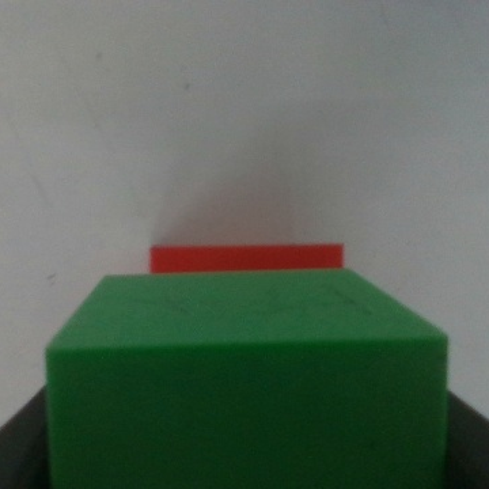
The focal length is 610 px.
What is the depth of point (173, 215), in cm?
20.0
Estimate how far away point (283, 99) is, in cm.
20.4
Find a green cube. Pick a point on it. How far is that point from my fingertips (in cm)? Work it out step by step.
Where the fingertips would meet: at (240, 395), depth ≈ 11.9 cm
Green cube: at (246, 379), depth ≈ 9.4 cm
Ahead = object depth − fingertip depth = 9.4 − 11.9 = -2.5 cm
Right of the fingertips ≈ 0.0 cm
Down from the fingertips ≈ -0.8 cm
Distance = √(ahead² + right² + down²) = √((-2.5)² + 0.0² + (-0.8)²) = 2.6 cm
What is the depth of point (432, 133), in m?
0.21
